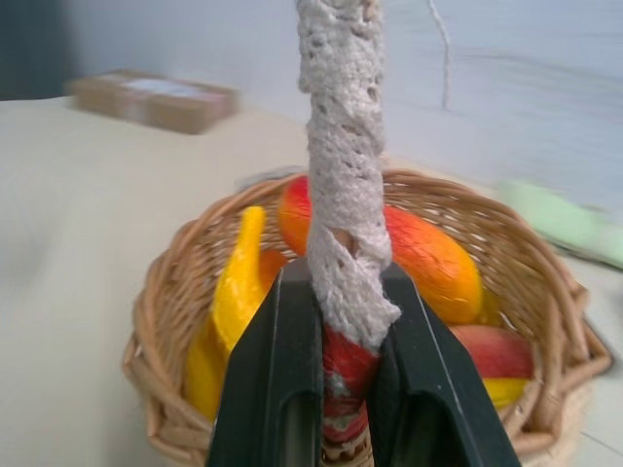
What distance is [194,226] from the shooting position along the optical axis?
0.724 ft

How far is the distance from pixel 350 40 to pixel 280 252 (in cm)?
16.0

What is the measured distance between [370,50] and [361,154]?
0.02 meters

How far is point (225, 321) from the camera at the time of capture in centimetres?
16.0

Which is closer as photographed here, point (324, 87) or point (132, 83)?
point (324, 87)

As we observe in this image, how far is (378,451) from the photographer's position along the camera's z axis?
6.4 centimetres

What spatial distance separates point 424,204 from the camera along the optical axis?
0.836ft

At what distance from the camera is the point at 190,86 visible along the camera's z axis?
0.78 metres

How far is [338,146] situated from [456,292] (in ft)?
0.47

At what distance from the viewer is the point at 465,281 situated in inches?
7.36

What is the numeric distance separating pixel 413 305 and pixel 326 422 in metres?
0.03

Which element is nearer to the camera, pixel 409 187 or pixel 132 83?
pixel 409 187

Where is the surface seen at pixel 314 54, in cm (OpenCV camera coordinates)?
(0.1, -3.0, 6.5)

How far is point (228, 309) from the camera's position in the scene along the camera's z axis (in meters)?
0.16

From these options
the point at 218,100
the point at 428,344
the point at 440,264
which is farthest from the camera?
the point at 218,100

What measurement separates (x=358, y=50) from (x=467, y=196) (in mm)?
194

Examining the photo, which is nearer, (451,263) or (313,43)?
(313,43)

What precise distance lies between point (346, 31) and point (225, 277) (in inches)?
5.25

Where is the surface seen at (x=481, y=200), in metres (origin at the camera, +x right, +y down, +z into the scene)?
(0.113, -0.020, 0.248)

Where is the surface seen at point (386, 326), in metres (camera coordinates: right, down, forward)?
(0.013, 0.015, 0.063)

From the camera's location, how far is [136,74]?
81.1cm

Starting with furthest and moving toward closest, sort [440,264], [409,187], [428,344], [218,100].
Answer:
1. [218,100]
2. [409,187]
3. [440,264]
4. [428,344]

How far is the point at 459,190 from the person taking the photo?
0.24 metres
